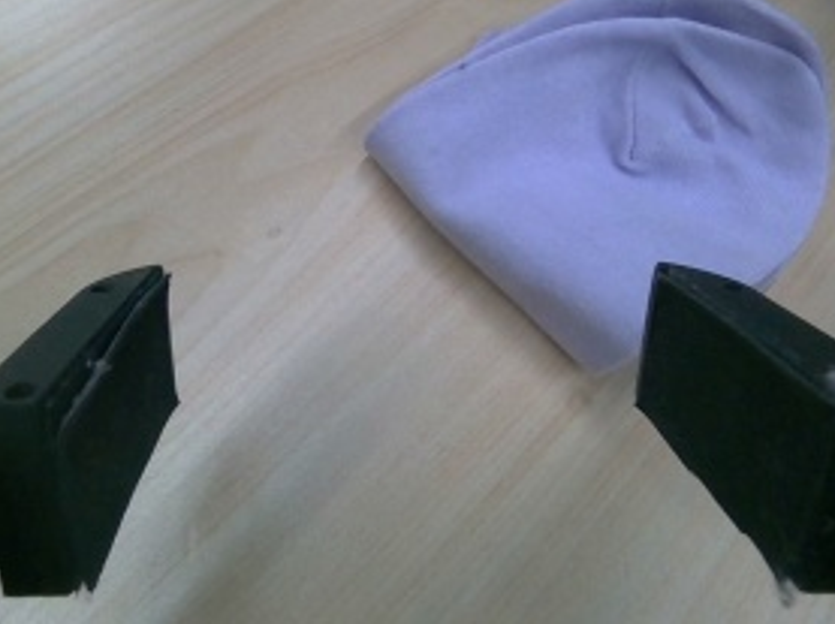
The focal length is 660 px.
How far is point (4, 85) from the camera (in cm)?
18.0
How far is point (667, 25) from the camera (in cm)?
15.9
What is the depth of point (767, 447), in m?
0.070
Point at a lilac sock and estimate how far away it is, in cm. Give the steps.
Pixel: (607, 149)
Edge pixels: (474, 264), (808, 37)
Apparent size = √((808 − 474)² + (264 − 37)²) = 404 px
Actual size ≈ 9.6 cm
Depth = focal length × actual size ÷ apparent size = 660 × 9.6 ÷ 404 = 15.7 cm
